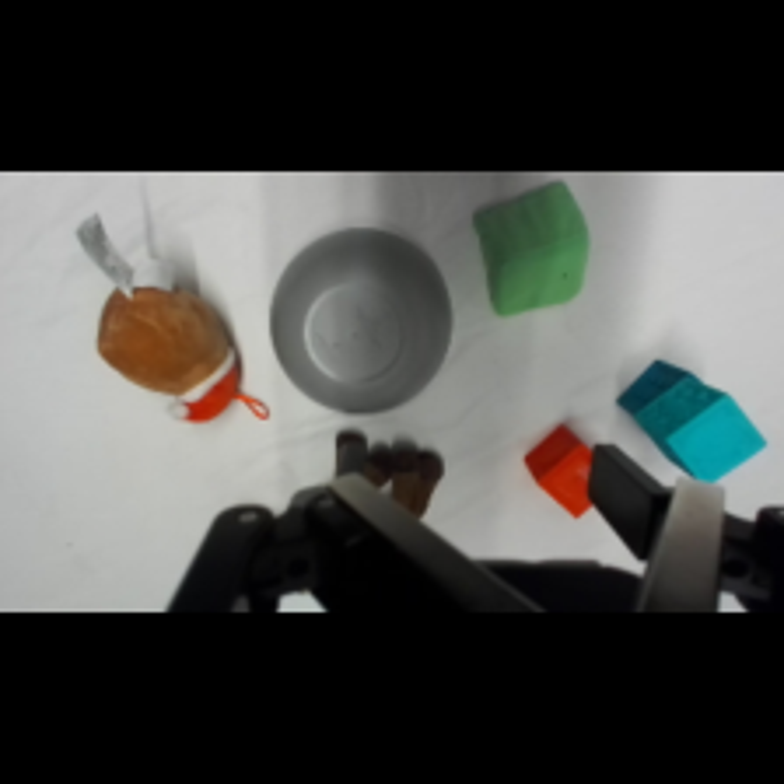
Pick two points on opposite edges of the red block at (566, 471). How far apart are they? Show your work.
Real size ≈ 5.6 cm
Endpoints: (548, 491), (590, 448)
Size in pixels = √((590 − 548)² + (491 − 448)²) = 60 px
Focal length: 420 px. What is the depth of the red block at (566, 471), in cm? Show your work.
Distance = focal length × real size ÷ size in pixels = 420 × 5.6 ÷ 60 = 39.2 cm
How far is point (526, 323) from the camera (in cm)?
41.6
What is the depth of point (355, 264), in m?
0.355
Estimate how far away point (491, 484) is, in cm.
46.3
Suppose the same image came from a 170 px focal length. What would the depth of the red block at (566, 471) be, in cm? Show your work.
Distance = focal length × real size ÷ size in pixels = 170 × 5.6 ÷ 60 = 15.9 cm
